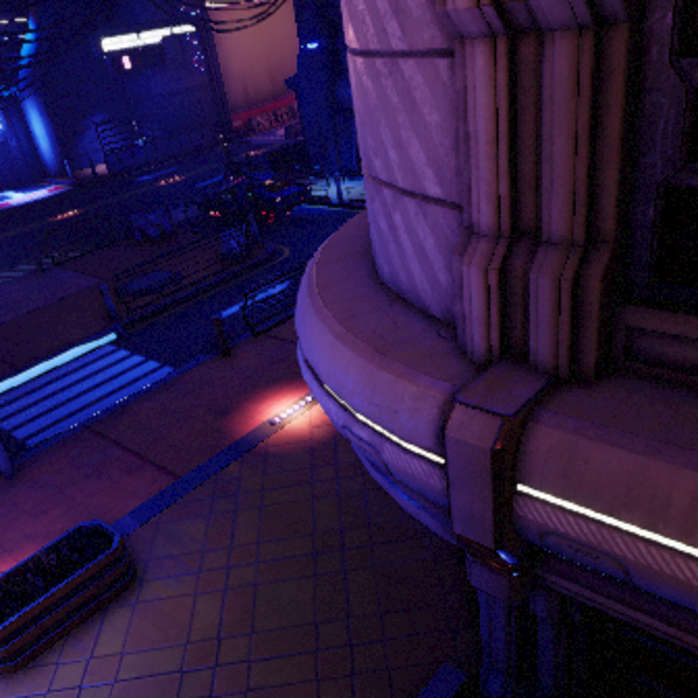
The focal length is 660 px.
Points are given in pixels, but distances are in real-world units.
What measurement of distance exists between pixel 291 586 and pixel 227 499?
99.8 inches

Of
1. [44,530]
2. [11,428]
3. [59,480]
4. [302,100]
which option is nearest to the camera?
[44,530]

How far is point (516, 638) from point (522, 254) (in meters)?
3.96

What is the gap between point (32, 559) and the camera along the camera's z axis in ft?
31.3

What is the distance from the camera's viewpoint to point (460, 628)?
830 cm

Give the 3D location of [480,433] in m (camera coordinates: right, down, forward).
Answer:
(0.84, 0.54, 4.18)

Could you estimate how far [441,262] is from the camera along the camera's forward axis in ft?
17.6

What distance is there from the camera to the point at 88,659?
28.7 feet

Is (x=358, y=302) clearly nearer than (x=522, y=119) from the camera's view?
No

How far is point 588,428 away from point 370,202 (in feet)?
10.3

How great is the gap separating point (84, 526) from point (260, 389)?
547cm

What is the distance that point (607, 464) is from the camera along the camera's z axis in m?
3.87

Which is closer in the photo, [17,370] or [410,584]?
[410,584]

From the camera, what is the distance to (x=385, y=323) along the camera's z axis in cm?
573

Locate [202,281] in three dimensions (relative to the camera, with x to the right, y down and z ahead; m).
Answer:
(-4.66, -2.08, 21.62)

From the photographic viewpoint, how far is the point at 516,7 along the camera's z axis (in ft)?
12.5

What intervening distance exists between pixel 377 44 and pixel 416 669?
679 centimetres

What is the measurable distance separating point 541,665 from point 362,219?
5.53 meters

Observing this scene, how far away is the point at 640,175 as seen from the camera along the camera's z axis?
13.4ft

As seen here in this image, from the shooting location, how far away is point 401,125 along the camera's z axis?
17.1 ft

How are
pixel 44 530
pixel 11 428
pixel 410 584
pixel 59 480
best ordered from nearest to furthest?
pixel 410 584 < pixel 44 530 < pixel 59 480 < pixel 11 428

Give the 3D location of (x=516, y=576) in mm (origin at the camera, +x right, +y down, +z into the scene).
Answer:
(1243, 1695, 4777)
